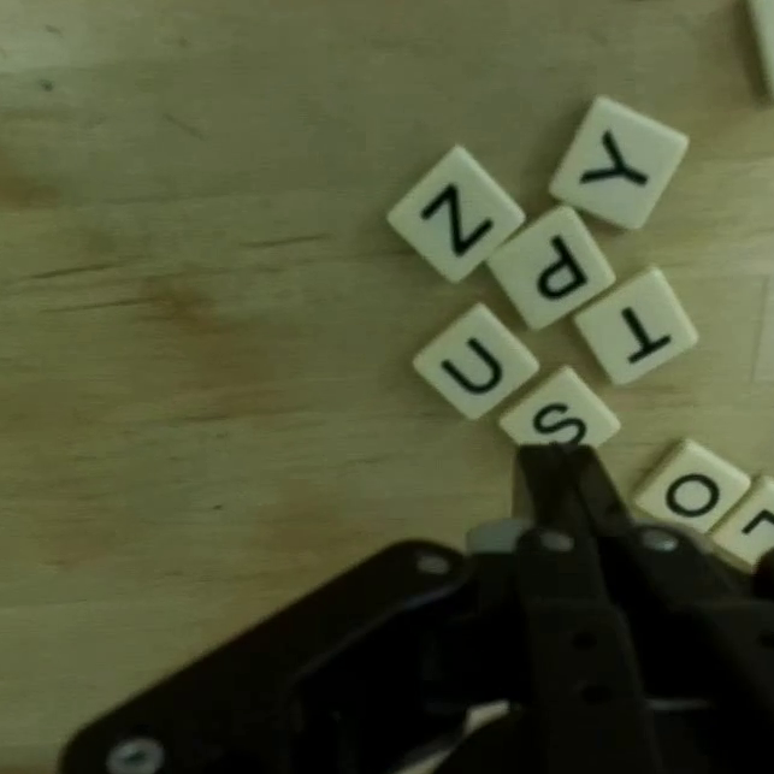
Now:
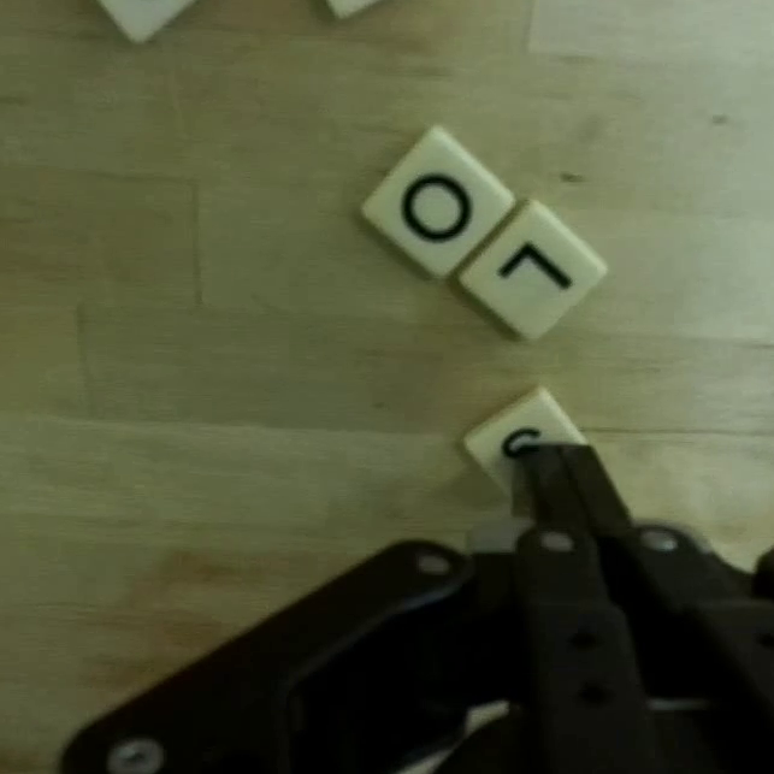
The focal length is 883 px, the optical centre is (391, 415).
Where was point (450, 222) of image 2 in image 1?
[702, 500]
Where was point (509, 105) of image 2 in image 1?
[741, 415]
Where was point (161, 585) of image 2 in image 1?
hidden
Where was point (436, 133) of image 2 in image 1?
[689, 445]
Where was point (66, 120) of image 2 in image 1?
[414, 465]
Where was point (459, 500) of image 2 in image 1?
hidden
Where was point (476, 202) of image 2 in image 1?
[721, 486]
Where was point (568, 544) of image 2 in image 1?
on the gripper
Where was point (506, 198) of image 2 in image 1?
[744, 479]
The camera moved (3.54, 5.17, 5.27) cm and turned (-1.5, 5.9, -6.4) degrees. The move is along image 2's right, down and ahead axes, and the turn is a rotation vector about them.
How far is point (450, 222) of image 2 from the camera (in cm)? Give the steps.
Match in image 1: (702, 500)
Lens distortion: small
Without the rotation = (702, 500) rotated by (1.5, -5.9, 6.4) degrees = (593, 503)
Disparity in y = 503 - 222 = 281 px
Pixels from centre = 503 - 415 = 88 px
Depth = (focal length * move down - pixels from centre * move ahead) / disparity = (883 * 5.17 - 88 * 5.27) / 281 = (4565.11 - 463.76) / 281 = 4101.35 / 281 = 14.6 cm
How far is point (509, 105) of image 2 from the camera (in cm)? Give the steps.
Match in image 1: (741, 415)
Lens distortion: small
Without the rotation = (741, 415) rotated by (1.5, -5.9, 6.4) degrees = (639, 425)
Disparity in y = 425 - 105 = 320 px
Pixels from centre = 425 - 415 = 10 px
Depth = (focal length * move down - pixels from centre * move ahead) / disparity = (883 * 5.17 - 10 * 5.27) / 320 = (4565.11 - 52.7) / 320 = 4512.41 / 320 = 14.1 cm
